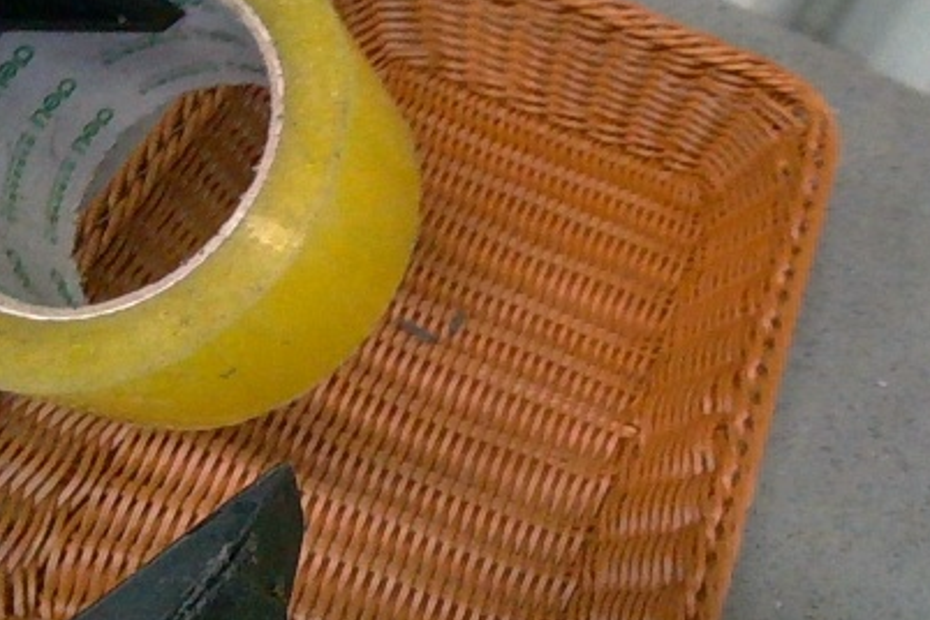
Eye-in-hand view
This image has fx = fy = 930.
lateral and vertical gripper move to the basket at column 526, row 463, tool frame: left by 3.4 centimetres, down by 16.6 centimetres
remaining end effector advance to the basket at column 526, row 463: 19.5 centimetres
